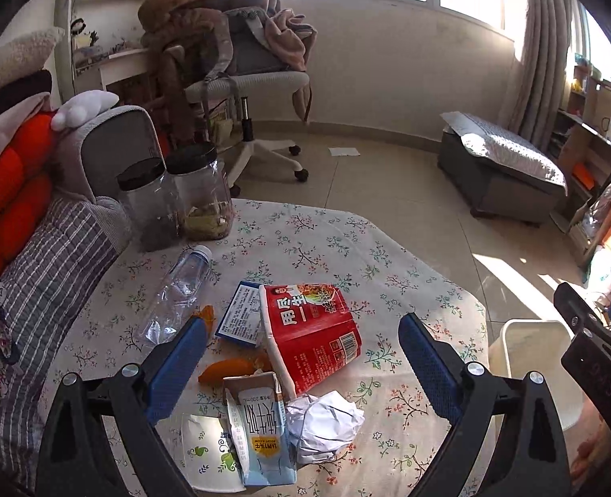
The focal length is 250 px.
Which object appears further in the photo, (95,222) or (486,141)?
(486,141)

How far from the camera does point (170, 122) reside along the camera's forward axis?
0.89 m

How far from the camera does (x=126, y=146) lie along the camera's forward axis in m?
0.40

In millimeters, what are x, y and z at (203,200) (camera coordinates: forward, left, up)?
(398, 175, 83)

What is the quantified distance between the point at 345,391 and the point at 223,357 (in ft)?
0.51

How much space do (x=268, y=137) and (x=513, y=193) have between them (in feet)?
4.99

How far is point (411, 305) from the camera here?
33.6 cm

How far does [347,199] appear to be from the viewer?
3.348 ft

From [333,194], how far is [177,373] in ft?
3.35

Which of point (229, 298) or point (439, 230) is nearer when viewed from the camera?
point (229, 298)

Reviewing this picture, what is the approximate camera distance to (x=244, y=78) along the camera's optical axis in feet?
2.32

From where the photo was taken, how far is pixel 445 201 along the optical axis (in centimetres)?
103.2

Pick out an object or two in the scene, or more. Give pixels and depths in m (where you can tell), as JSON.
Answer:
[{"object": "milk carton", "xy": [259, 431], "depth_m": 0.181}, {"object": "white printed sheet", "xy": [207, 455]}, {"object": "orange peel", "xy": [227, 368], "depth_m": 0.248}, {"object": "blue box", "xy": [243, 313], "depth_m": 0.309}, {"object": "red paper noodle tub", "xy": [316, 334], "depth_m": 0.228}, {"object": "crumpled paper ball", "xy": [324, 423], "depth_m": 0.175}]

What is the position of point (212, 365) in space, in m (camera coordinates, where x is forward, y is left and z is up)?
(0.256, 0.110, -0.138)

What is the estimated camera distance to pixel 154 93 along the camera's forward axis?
1065 millimetres

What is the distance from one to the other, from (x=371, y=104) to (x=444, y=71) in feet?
1.92

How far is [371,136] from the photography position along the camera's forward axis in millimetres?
1566

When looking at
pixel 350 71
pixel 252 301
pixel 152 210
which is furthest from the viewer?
pixel 350 71
